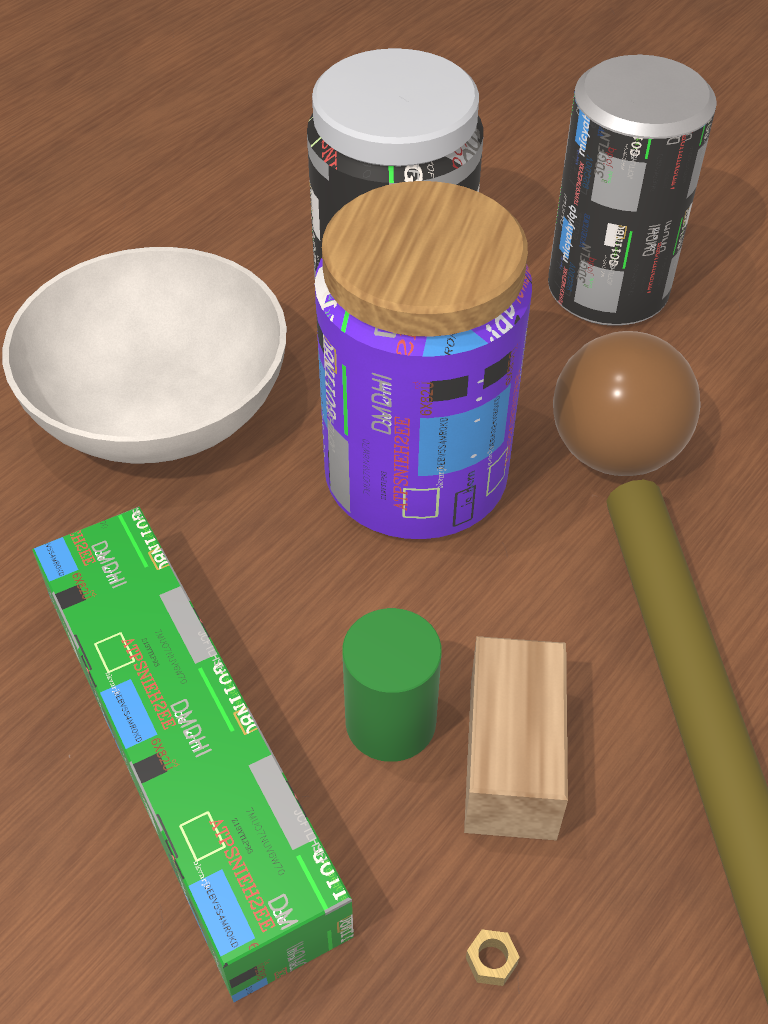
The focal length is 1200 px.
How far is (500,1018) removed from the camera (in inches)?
16.35

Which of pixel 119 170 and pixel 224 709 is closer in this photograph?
pixel 224 709

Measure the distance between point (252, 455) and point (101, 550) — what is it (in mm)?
108

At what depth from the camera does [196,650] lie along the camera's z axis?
1.520 ft

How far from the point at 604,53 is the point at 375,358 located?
1.485 ft

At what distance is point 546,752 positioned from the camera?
438 mm

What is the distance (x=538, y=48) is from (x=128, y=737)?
57.5cm

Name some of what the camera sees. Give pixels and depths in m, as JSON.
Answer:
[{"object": "nut", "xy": [496, 942], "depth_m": 0.426}, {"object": "jar", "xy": [420, 355], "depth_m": 0.450}]

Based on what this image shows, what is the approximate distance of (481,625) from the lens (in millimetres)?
517

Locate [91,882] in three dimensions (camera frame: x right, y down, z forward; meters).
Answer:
(-0.109, 0.138, 0.445)

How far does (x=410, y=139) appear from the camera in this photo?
525mm

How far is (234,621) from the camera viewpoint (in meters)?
0.52

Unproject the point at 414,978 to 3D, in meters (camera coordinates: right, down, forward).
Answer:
(0.011, 0.165, 0.424)

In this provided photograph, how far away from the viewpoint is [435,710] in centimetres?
46.8

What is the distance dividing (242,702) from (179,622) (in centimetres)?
4.5

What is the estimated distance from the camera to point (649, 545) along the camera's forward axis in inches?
20.21

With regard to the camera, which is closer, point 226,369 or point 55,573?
point 55,573
